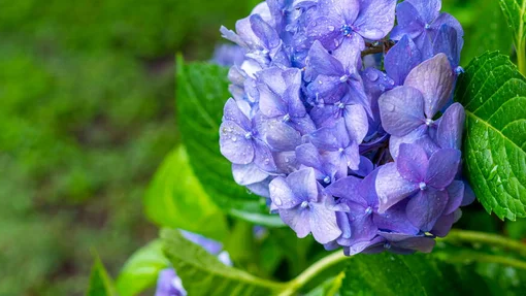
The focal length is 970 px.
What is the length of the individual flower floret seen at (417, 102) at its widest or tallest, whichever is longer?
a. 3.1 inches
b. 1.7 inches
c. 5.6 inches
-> b
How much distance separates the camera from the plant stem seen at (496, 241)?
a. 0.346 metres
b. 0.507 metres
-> b
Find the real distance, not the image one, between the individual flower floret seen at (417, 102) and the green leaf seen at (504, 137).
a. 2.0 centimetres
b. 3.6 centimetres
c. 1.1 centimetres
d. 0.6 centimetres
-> b
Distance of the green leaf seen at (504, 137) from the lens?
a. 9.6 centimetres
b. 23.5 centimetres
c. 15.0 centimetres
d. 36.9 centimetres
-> d
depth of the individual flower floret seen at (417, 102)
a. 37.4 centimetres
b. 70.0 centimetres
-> a
